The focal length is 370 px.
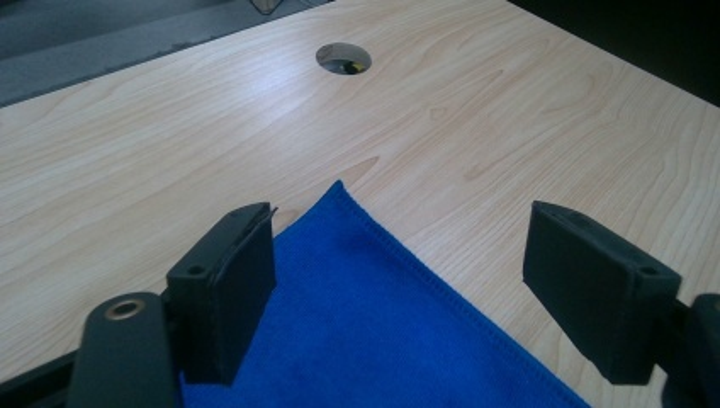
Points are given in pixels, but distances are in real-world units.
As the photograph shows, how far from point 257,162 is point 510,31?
319 millimetres

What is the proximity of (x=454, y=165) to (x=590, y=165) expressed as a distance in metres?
0.111

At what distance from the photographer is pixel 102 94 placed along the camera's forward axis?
0.859 ft

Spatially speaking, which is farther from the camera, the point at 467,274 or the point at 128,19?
the point at 128,19

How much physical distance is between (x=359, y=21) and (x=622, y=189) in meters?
0.277

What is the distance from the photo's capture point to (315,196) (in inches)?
9.11

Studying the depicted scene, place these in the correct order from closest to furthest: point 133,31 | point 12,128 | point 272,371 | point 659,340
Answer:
point 659,340
point 272,371
point 12,128
point 133,31

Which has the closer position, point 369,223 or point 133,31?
point 369,223

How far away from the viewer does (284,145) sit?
254mm

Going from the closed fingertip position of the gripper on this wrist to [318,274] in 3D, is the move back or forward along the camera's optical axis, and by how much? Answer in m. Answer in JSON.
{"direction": "forward", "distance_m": 0.083}

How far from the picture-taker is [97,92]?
262mm

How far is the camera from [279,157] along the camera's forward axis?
24.8 centimetres

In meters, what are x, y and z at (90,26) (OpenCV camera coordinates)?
(-0.925, -0.609, 1.252)

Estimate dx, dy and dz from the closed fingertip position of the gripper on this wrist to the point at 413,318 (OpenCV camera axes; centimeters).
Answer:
(1.7, 5.1, 7.5)

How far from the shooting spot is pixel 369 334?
0.595 feet

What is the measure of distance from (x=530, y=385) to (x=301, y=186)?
16.6 centimetres

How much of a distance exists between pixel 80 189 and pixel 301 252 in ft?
0.446

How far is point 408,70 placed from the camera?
32.7 centimetres

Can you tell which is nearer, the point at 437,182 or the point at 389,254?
the point at 389,254

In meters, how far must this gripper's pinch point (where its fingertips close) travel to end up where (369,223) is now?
0.103

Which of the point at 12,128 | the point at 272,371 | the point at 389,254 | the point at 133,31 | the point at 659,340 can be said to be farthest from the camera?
the point at 133,31

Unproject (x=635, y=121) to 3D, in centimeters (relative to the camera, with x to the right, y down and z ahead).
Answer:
(24.4, -7.3, 32.4)

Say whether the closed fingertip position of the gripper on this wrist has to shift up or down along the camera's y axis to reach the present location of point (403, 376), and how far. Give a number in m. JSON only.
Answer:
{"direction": "down", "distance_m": 0.073}

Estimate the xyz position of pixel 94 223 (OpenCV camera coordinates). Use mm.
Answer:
(-147, 11, 202)

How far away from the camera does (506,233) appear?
0.765ft

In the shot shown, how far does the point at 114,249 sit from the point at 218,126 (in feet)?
0.345

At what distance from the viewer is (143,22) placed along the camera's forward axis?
4.291 ft
